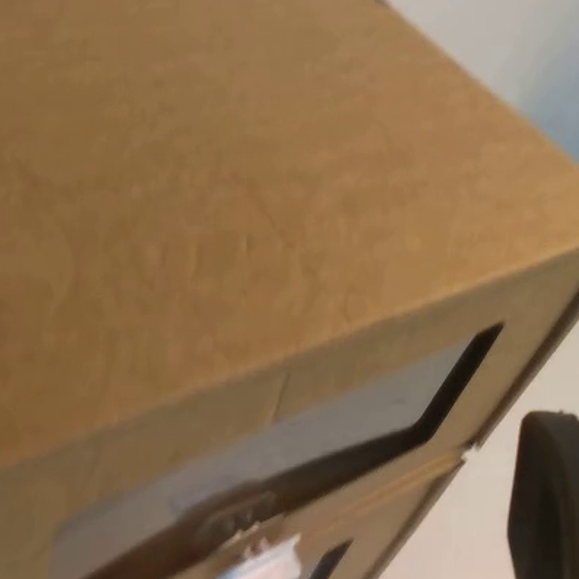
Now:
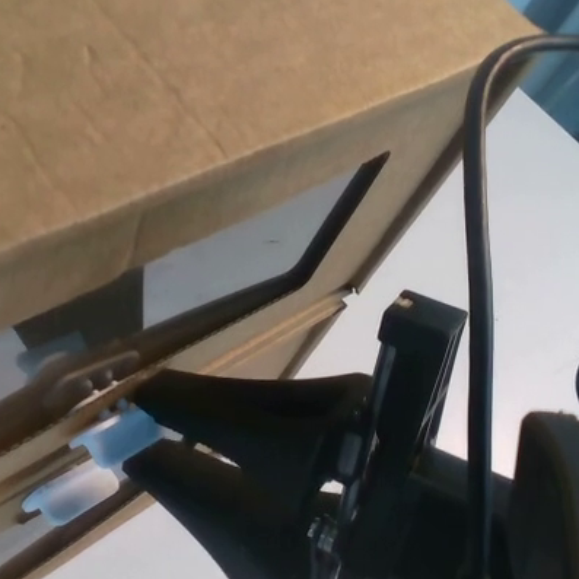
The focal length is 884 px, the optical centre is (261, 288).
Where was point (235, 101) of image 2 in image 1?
[360, 280]
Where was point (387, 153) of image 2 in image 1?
[501, 323]
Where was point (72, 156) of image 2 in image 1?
[229, 325]
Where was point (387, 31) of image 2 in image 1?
[494, 219]
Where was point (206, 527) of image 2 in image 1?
out of view
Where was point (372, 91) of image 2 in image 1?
[479, 270]
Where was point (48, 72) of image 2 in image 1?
[215, 259]
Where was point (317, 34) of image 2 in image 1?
[432, 223]
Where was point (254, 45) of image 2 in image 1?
[378, 234]
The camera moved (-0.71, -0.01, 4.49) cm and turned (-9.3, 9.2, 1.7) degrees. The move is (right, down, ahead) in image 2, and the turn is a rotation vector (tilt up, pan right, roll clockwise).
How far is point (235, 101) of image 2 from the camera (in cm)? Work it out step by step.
Match in image 1: (360, 280)
Lens distortion: small
Corrected for the turn = (360, 280) rotated by (9.3, -9.2, -1.7) degrees = (215, 134)
Disparity in y = 134 - 101 = 33 px
Pixels from centre = 134 - 288 = -154 px
Depth = (focal length * move down - pixels from centre * move ahead) / disparity = (884 * (-0.01) - (-154) * 4.49) / 33 = (-8.84 - (-691.46)) / 33 = 682.62 / 33 = 20.7 cm
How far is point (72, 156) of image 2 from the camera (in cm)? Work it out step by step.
Match in image 1: (229, 325)
Lens distortion: small
Corrected for the turn = (229, 325) rotated by (9.3, -9.2, -1.7) degrees = (83, 183)
Disparity in y = 183 - 156 = 27 px
Pixels from centre = 183 - 288 = -105 px
Depth = (focal length * move down - pixels from centre * move ahead) / disparity = (884 * (-0.01) - (-105) * 4.49) / 27 = (-8.84 - (-471.45)) / 27 = 462.61 / 27 = 17.1 cm
